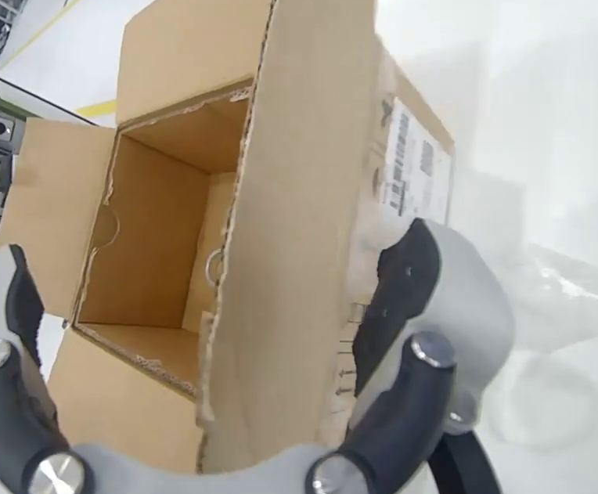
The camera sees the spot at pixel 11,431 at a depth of 5.6 cm.
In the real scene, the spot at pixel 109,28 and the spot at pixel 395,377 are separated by 318.9 cm, point to point.
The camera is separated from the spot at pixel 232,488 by 6.0 cm.
